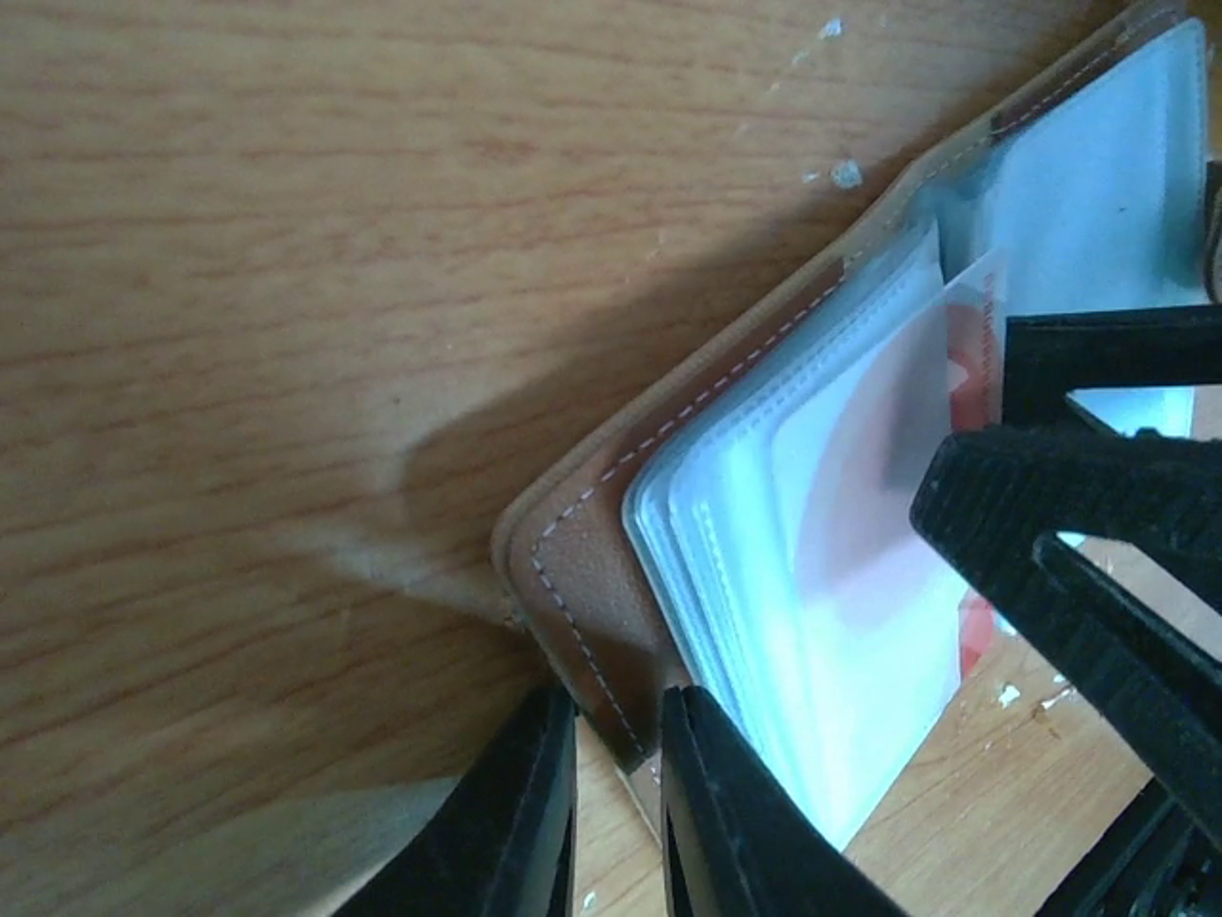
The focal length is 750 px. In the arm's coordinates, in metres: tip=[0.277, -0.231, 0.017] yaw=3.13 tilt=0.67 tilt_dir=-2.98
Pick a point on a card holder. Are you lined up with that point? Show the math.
Card holder: pixel (1037, 182)
Going straight down, the gripper lands at: (615, 734)
Offset right in the picture ≈ 0.080 m
Offset up in the picture ≈ 0.067 m
Picture right, in the arm's axes = (cos(yaw), sin(yaw)) = (cos(3.13), sin(3.13)) = (-1.000, 0.012)
Picture up, in the arm's axes = (-sin(yaw), cos(yaw)) = (-0.012, -1.000)
Move = offset right · picture right + offset up · picture up = 0.080 · (-1.000, 0.012) + 0.067 · (-0.012, -1.000) = (-0.081, -0.066) m
Target = tip + move = (0.277, -0.231) + (-0.081, -0.066) = (0.196, -0.297) m
Length of the move = √((-0.081)² + (-0.066)²) = 0.104 m
Lined up (within 0.02 m)? 0.104 ≥ 0.02, so no
